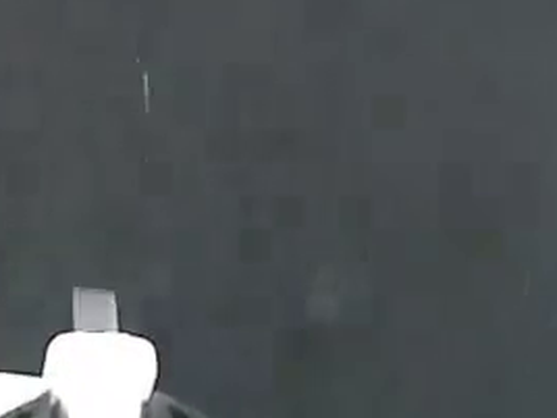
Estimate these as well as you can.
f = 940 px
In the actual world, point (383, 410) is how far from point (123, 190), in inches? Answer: 3.6 in
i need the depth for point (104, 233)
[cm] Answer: 24.5 cm
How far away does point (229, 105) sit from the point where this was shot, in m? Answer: 0.269 m
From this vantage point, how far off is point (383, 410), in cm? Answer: 25.2 cm
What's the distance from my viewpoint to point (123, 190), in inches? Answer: 9.9 in
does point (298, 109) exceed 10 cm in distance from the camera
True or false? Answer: True
